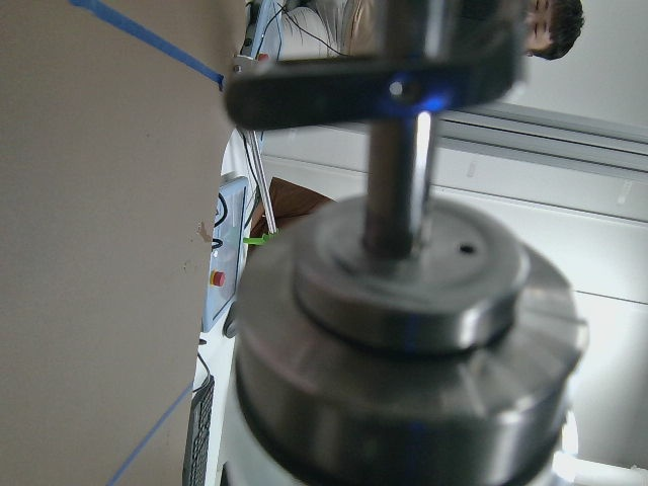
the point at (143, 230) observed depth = 412 mm
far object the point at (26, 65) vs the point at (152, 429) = the point at (152, 429)
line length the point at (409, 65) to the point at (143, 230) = 362 mm
